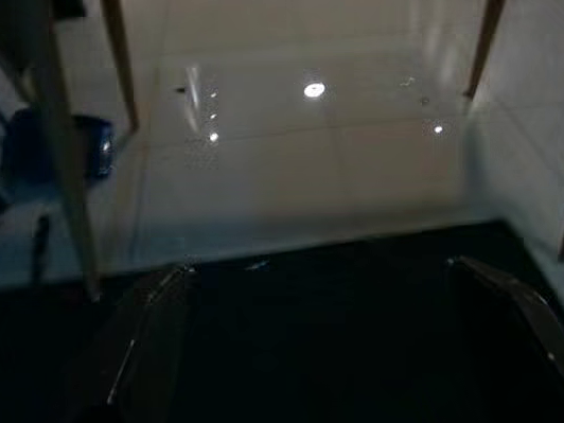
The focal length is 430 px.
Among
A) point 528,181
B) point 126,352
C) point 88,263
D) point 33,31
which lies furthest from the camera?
point 528,181

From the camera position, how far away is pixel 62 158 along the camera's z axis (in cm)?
71.3

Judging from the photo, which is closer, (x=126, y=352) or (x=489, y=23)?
(x=126, y=352)

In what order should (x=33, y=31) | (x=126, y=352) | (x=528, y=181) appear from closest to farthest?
1. (x=126, y=352)
2. (x=33, y=31)
3. (x=528, y=181)

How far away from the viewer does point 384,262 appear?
96.7cm

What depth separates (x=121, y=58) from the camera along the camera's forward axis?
1108 millimetres

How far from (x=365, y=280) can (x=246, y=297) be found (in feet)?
0.85

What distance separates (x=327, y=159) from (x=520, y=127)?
578 mm

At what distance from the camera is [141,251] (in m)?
1.03

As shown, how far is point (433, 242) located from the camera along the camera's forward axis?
3.272 feet

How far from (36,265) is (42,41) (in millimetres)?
596

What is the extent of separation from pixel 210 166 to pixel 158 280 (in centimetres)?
113.8

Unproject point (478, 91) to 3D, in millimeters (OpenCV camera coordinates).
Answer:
(629, -381, 1383)

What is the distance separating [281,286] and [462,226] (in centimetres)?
45.7

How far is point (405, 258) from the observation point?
97.1 cm

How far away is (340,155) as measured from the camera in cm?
121.6

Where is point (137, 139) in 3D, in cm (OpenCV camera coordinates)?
(-42.4, -21.1, 130.0)

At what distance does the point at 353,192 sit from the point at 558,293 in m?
0.50

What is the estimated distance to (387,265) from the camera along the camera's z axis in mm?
960

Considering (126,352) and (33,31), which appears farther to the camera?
(33,31)

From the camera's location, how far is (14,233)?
1083 mm

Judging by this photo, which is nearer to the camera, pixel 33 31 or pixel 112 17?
pixel 33 31

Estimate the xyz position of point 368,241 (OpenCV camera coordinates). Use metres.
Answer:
(0.202, 0.070, 1.009)
